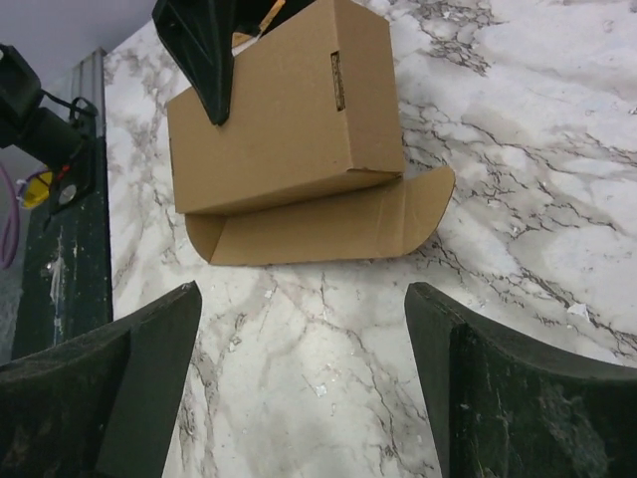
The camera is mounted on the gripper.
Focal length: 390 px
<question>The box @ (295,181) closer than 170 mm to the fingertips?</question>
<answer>Yep</answer>
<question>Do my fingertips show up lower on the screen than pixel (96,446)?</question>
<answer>Nope</answer>
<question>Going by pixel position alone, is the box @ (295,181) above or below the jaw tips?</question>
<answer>Above</answer>
